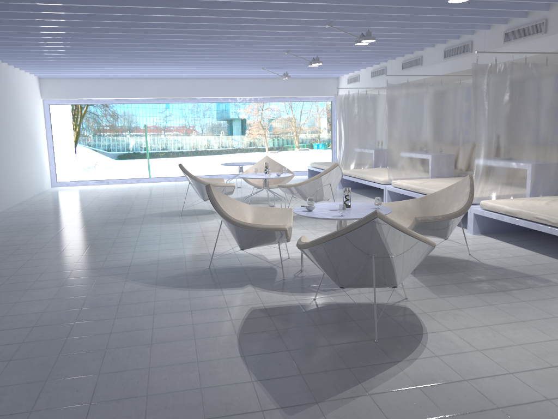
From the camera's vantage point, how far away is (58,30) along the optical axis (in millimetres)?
5954

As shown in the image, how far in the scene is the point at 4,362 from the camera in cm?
263

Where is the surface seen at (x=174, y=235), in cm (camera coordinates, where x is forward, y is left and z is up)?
(574, 125, -31)

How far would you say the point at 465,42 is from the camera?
6.96 m

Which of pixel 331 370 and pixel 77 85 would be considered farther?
pixel 77 85

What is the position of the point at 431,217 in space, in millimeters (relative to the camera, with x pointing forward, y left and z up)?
(3990, -1258, -70)

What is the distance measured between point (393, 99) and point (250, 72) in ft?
15.1

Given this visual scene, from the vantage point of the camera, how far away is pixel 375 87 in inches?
397

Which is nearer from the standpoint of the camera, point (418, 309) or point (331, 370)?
point (331, 370)

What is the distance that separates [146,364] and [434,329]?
5.52 feet

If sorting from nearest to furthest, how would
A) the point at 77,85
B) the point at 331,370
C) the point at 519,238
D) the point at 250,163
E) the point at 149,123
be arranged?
the point at 331,370
the point at 519,238
the point at 250,163
the point at 77,85
the point at 149,123

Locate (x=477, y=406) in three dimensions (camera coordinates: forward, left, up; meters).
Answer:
(2.12, -0.87, -0.86)

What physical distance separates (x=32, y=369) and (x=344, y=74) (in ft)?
33.6

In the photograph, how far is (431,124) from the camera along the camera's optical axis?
7.52 metres

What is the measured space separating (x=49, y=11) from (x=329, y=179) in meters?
3.75

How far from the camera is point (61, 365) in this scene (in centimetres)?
258

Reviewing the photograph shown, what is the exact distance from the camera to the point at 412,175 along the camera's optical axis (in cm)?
764

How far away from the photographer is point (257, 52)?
25.9 ft

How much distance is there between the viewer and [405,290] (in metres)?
3.62

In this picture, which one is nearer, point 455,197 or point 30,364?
point 30,364

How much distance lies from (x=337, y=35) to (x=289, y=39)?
695 millimetres

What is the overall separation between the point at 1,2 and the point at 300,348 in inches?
169

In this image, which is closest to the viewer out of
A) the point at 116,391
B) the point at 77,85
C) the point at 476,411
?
the point at 476,411
